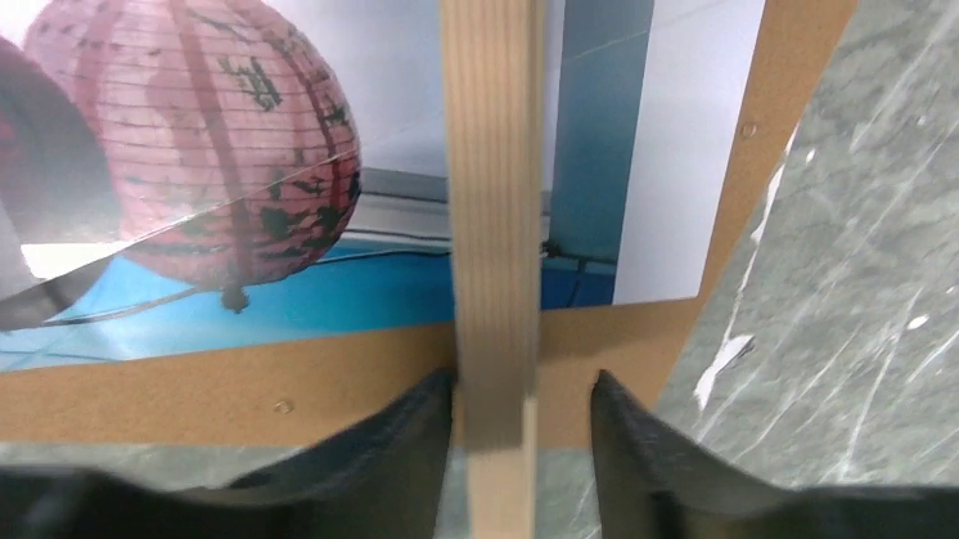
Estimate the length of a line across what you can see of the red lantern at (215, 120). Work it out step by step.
Real span ≈ 4.6 cm
Edge pixels: (112, 172), (327, 65)
Apparent span = √((327 - 112)² + (172 - 65)²) = 240 px
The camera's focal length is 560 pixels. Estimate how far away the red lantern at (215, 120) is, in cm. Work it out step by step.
Depth = focal length · real span / apparent span = 560 · 4.6 / 240 = 10.7 cm
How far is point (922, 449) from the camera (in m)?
0.257
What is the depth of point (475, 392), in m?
0.134
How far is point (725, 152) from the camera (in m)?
0.139
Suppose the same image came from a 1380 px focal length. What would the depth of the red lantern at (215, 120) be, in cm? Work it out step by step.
Depth = focal length · real span / apparent span = 1380 · 4.6 / 240 = 26.4 cm
